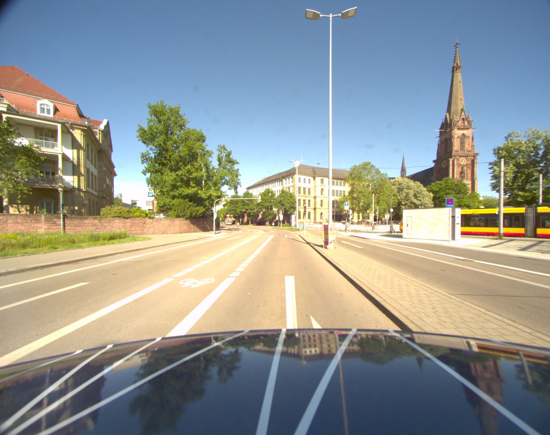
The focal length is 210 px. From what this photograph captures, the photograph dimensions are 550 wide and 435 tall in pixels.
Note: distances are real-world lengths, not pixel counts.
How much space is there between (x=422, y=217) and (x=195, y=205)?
2913cm

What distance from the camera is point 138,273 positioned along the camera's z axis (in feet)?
24.7

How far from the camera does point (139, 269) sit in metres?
8.36

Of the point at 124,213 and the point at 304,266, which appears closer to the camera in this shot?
the point at 304,266

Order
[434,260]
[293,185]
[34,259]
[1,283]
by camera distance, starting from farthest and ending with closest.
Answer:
[293,185], [34,259], [434,260], [1,283]

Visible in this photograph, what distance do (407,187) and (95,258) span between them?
74.5 metres

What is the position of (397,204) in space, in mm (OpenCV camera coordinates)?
(40470, -4047, 66626)

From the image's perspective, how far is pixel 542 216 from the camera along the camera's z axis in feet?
62.7

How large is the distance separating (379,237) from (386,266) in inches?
653

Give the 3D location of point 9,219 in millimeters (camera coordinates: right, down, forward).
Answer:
(-22962, 241, 19156)

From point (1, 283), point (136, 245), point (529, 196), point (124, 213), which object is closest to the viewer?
point (1, 283)

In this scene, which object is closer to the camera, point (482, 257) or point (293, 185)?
point (482, 257)

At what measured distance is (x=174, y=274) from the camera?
7.23 m

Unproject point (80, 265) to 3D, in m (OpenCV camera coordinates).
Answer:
(-8.50, 2.15, 9.48)

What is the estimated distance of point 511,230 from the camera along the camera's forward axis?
20818mm

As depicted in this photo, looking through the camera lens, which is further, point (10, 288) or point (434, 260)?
point (434, 260)

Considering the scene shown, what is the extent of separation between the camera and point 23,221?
1959cm

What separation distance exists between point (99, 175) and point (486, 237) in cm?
5922

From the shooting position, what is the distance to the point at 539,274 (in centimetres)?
641

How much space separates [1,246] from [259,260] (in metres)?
13.1

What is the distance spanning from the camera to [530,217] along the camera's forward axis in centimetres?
1985

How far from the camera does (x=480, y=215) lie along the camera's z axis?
23065mm

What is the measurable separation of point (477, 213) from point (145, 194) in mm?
91755
